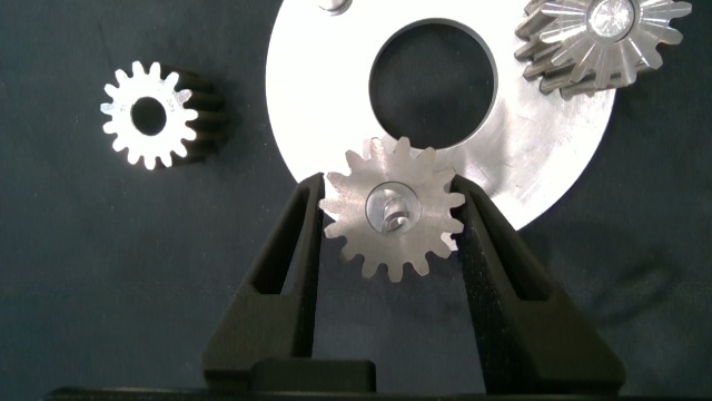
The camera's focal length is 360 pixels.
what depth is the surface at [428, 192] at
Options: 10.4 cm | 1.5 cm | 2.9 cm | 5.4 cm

10.4 cm

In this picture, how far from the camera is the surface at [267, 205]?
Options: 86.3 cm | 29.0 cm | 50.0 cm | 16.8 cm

16.8 cm

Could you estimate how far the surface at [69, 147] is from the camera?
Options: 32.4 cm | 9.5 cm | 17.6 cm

17.6 cm

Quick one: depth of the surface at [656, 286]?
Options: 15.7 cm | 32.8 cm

15.7 cm

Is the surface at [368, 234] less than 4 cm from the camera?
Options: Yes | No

No

